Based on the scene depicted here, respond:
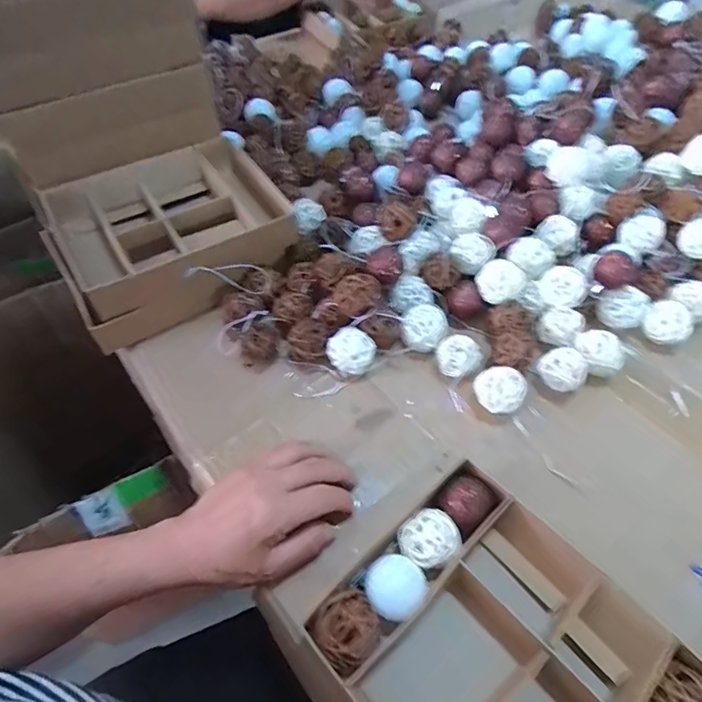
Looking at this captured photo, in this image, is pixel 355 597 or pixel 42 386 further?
pixel 42 386

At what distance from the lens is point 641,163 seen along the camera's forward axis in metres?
0.535

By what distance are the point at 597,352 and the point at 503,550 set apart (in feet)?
0.613

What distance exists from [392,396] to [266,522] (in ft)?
0.530

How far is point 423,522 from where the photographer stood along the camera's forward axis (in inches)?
13.06

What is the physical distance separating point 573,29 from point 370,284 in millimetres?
710

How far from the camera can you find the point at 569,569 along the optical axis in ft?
1.028

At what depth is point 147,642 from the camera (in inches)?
18.86

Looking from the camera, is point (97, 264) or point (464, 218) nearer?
point (464, 218)

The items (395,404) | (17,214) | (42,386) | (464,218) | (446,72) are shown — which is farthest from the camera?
(17,214)

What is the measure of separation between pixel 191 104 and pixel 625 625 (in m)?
0.594

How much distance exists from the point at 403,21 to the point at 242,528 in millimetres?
827

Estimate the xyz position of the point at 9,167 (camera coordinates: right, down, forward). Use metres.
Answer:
(-0.617, -0.332, 0.859)

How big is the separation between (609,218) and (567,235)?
7.3 centimetres

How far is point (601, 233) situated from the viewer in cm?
51.5

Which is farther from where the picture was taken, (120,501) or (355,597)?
(120,501)

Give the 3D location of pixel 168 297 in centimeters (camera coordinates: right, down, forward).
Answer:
(-17.0, -5.0, 44.5)

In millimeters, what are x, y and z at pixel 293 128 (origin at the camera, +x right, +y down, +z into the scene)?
(-73, -280, 599)

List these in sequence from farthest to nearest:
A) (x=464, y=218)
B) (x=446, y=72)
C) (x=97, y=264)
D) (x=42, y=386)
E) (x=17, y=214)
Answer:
1. (x=17, y=214)
2. (x=42, y=386)
3. (x=446, y=72)
4. (x=97, y=264)
5. (x=464, y=218)

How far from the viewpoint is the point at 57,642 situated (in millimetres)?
332

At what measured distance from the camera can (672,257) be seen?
481 mm

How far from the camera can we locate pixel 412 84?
68.9 centimetres

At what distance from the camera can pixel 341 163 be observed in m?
0.615
